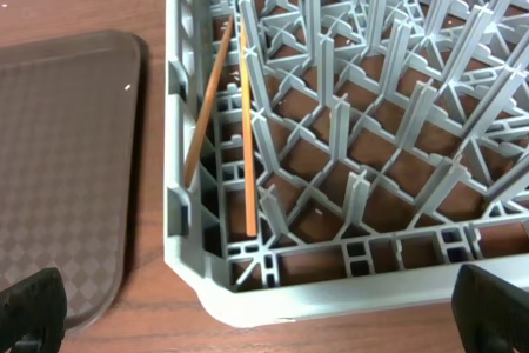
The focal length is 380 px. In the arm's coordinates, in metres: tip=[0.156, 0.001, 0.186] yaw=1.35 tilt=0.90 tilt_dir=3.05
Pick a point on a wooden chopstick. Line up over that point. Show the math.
Wooden chopstick: pixel (199, 133)
Where the gripper would land: (305, 333)
Error right in the picture ≈ -0.064 m
Error up in the picture ≈ 0.124 m
Picture right, in the arm's axes = (cos(yaw), sin(yaw)) = (cos(1.35), sin(1.35)) = (0.219, 0.976)
Picture up, in the arm's axes = (-sin(yaw), cos(yaw)) = (-0.976, 0.219)
Move = error right · picture right + error up · picture up = -0.064 · (0.219, 0.976) + 0.124 · (-0.976, 0.219) = (-0.135, -0.035) m
New position = tip + move = (0.156, 0.001) + (-0.135, -0.035) = (0.021, -0.034) m
Length of the move = √((-0.135)² + (-0.035)²) = 0.139 m
Lined up before moving (within 0.02 m)? 0.139 ≥ 0.02, so no
